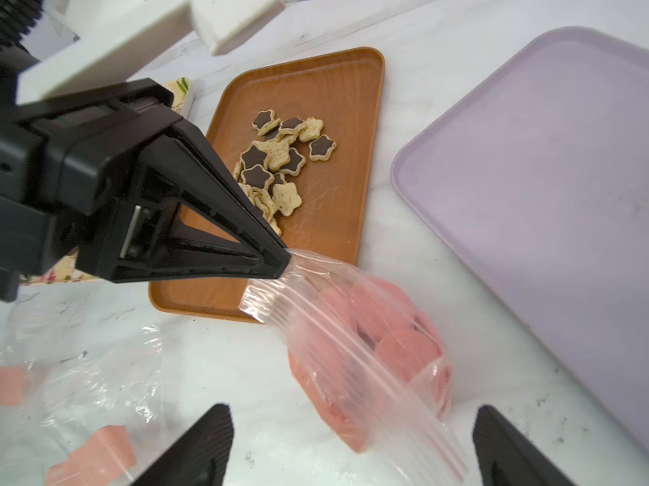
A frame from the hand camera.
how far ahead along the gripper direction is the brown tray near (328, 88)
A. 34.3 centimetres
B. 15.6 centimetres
A
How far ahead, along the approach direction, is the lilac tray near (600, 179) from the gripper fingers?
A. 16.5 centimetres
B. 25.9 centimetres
A
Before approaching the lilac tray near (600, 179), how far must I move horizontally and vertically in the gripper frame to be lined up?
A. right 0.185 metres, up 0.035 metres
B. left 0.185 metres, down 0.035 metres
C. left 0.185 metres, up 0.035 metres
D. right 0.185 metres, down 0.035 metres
A
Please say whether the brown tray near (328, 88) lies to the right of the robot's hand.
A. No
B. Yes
A
